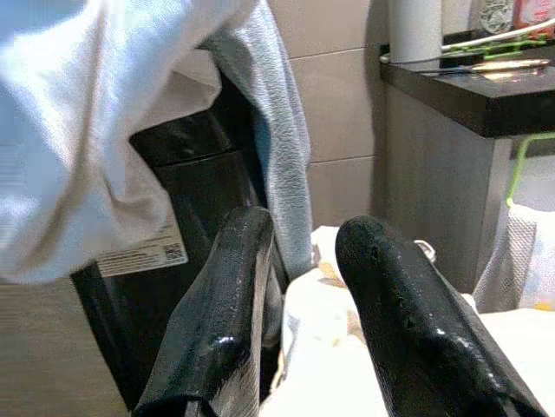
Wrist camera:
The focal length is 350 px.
[request] What's the as-the-crow-flies distance from the small white label at (142, 251) to the surface at (492, 187)? Report lengths in inches.
[reply] 15.1 inches.
[request] The small white label at (142, 251) vs the surface at (492, 187): is the first one nearer the camera? True or false?
[reply] True.
[request] Is the surface at (506, 111) or is the surface at (127, 257) the farther one from the camera?
[reply] The surface at (506, 111).
[request] Is the distance from the camera to the surface at (159, 215) smaller than the distance from the camera to the surface at (424, 61)? True or false?
[reply] True.
[request] I need the actual distance from the surface at (506, 111) to the surface at (196, 168), not the on-screen one. Report lengths in inches.
[reply] 13.3 inches.
